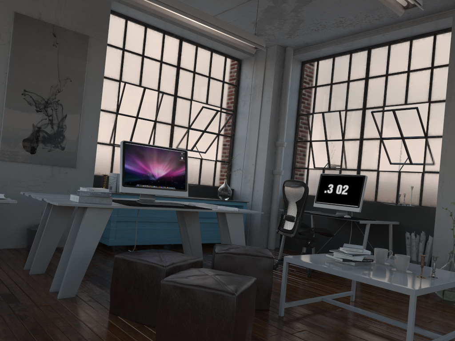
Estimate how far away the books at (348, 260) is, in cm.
294.4
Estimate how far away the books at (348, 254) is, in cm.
294.9
